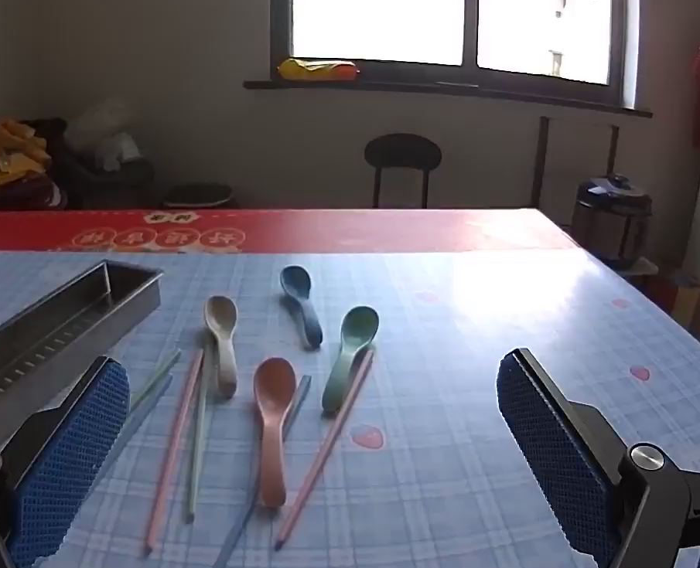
What's the depth to the surface at (155,203)? I need it in m. Roughly is fine.

That's 1.5 metres.

depth check: the surface at (188,34) vs the surface at (690,160), which is farther

Farther: the surface at (690,160)

Between the surface at (273,357) and the surface at (182,199), how much farther out is the latter? I need it in m. Roughly is fine.

Close to 0.9 metres.

So how far away from us is the surface at (448,35) in this picture? I need it in m. Roughly is fine.

Approximately 1.5 metres.

Please tell me the depth of the surface at (328,13) as seen from the camera. I need it in m. Roughly is fine.

Looks like 1.4 metres.

